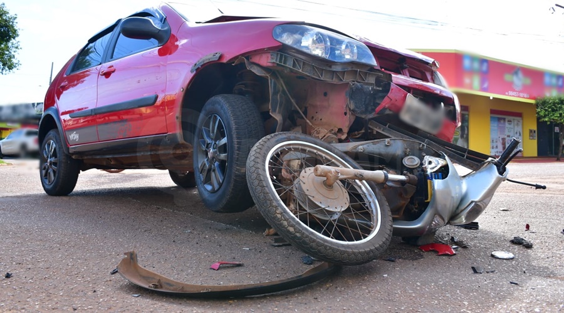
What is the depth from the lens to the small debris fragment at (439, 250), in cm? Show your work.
Opposite edges: (418, 248), (454, 250)
True size parallel to the image plane ≈ 23.2 cm
Apparent size = √((454 - 418)² + (250 - 248)²) = 36 px
Focal length ≈ 430 px
Depth = focal length · true size / apparent size = 430 · 23.2 / 36 = 277.1 cm
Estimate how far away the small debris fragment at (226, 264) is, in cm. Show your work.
Opposite edges: (210, 268), (242, 263)
True size parallel to the image plane ≈ 18.7 cm
Apparent size = √((242 - 210)² + (268 - 263)²) = 32 px
Depth = focal length · true size / apparent size = 430 · 18.7 / 32 = 251.3 cm
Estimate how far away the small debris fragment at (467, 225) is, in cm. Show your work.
Opposite edges: (456, 225), (479, 225)
True size parallel to the image plane ≈ 16.8 cm
Apparent size = 479 - 456 = 23 px
Depth = focal length · true size / apparent size = 430 · 16.8 / 23 = 314.1 cm
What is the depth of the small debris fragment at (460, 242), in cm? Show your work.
Opposite edges: (450, 238), (468, 247)
True size parallel to the image plane ≈ 14.5 cm
Apparent size = √((468 - 450)² + (247 - 238)²) = 20 px
Depth = focal length · true size / apparent size = 430 · 14.5 / 20 = 311.8 cm
